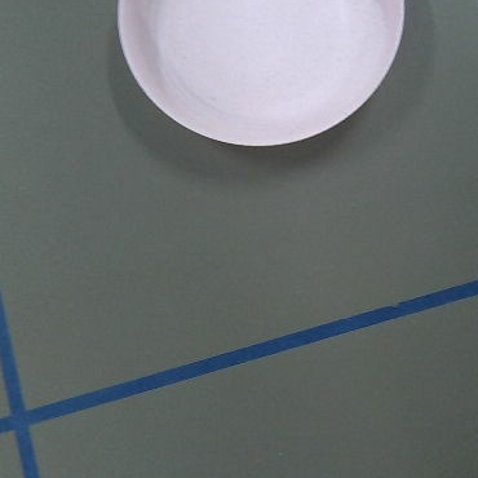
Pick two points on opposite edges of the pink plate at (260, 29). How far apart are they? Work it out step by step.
Physical span ~ 19.8 cm
Edge pixels: (120, 34), (401, 34)
Apparent span = 401 - 120 = 281 px
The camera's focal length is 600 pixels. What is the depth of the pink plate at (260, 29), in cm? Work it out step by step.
Depth = focal length * physical span / apparent span = 600 * 19.8 / 281 = 42.3 cm
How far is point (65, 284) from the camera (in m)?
0.42
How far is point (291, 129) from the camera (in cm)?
42.5
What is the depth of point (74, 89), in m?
0.44
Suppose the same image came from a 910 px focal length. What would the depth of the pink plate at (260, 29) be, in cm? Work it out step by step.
Depth = focal length * physical span / apparent span = 910 * 19.8 / 281 = 64.1 cm
